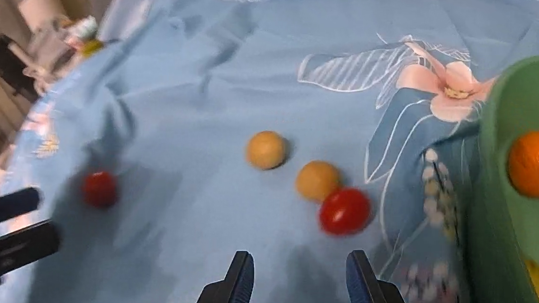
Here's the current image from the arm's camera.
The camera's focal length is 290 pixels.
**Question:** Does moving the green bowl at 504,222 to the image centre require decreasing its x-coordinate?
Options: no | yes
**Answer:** yes

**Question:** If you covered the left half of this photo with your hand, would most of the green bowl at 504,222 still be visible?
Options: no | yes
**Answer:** yes

